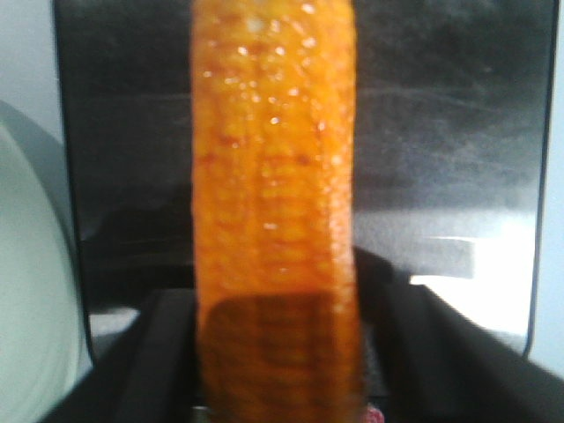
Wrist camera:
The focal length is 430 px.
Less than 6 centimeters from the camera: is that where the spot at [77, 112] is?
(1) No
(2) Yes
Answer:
1
